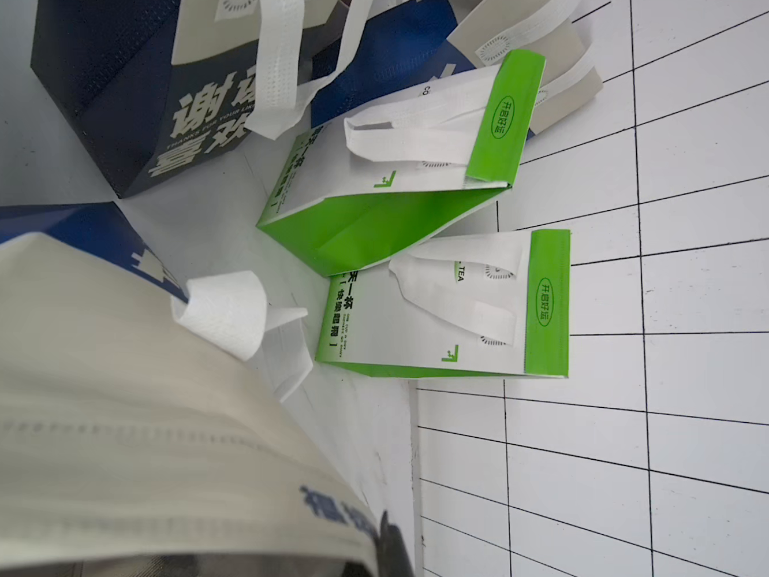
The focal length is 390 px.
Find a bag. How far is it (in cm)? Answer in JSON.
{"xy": [393, 171], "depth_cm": 29.5}
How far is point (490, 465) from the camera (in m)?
0.534
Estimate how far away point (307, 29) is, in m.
0.221
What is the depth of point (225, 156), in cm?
39.3
